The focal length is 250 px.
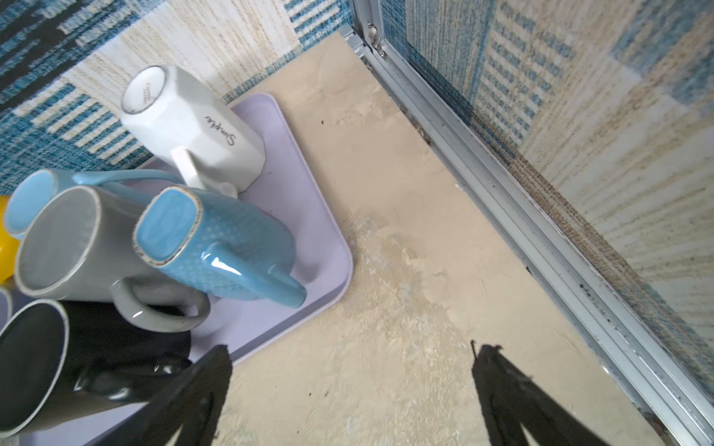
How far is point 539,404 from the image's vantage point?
6.6 centimetres

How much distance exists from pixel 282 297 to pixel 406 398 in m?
0.121

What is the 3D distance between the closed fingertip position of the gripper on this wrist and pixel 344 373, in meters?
0.135

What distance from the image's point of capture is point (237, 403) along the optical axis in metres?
0.224

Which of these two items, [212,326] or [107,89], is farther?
[107,89]

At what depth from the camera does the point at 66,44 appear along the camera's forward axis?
0.859ft

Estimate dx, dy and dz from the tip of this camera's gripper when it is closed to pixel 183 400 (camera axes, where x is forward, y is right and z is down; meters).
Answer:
(-0.025, -0.046, -0.004)

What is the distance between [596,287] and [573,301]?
0.024 metres

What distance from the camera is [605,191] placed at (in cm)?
18.1

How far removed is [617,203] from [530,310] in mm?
93

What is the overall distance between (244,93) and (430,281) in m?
0.364

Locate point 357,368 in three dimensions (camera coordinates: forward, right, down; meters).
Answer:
(0.209, 0.004, 0.116)

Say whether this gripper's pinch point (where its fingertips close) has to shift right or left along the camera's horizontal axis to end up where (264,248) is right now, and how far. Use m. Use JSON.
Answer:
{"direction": "left", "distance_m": 0.072}

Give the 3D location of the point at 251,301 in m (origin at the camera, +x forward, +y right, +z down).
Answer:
(0.251, -0.101, 0.077)

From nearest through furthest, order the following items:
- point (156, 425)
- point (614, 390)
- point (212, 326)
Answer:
point (156, 425) < point (614, 390) < point (212, 326)

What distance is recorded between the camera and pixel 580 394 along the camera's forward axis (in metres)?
0.170

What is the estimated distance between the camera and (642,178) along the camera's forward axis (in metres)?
0.154

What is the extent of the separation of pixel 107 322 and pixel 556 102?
1.207ft

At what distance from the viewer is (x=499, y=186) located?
0.269m

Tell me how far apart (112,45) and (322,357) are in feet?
1.262

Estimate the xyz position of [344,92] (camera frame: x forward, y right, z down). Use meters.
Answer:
(0.306, -0.011, -0.145)

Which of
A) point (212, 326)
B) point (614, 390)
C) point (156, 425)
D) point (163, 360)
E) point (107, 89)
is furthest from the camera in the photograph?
point (107, 89)

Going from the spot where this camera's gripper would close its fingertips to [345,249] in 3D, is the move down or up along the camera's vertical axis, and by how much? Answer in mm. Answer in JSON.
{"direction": "up", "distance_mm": 24}

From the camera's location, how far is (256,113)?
330mm

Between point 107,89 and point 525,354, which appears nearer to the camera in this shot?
point 525,354

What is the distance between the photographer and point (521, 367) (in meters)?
0.183
